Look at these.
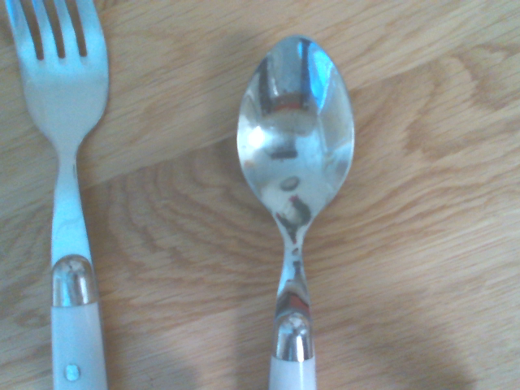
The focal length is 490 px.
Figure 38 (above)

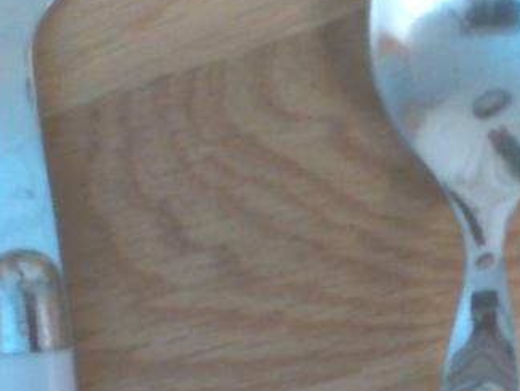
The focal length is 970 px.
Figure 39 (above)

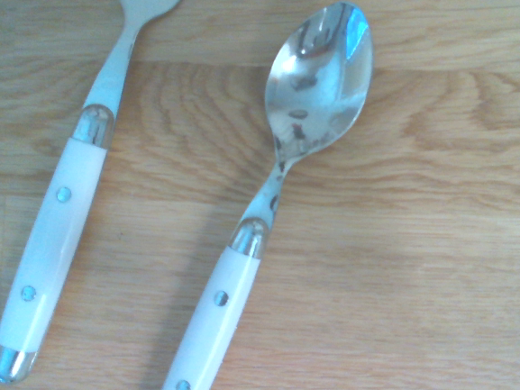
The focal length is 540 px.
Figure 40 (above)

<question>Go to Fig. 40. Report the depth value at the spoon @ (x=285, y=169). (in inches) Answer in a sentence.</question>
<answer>The image puts the spoon @ (x=285, y=169) at a depth of 7.4 inches.</answer>
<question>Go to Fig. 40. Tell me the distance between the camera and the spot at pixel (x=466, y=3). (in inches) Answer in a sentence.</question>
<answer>The spot at pixel (x=466, y=3) is at a depth of 7.7 inches.</answer>
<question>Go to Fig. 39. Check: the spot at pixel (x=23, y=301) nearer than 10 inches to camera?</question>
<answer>yes</answer>
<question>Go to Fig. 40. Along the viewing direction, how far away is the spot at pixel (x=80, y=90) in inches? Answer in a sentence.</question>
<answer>The camera sees the spot at pixel (x=80, y=90) at a depth of 7.8 inches.</answer>
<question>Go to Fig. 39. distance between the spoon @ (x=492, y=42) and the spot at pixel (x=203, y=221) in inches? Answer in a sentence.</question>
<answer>Measured in 3D, the distance from the spoon @ (x=492, y=42) to the spot at pixel (x=203, y=221) is 1.9 inches.</answer>
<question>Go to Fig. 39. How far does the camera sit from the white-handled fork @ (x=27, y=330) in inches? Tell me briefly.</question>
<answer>The depth at the white-handled fork @ (x=27, y=330) is 5.2 inches.</answer>
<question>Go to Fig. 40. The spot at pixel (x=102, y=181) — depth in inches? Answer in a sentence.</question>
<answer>Relative to the camera, the spot at pixel (x=102, y=181) sits at a depth of 7.8 inches.</answer>
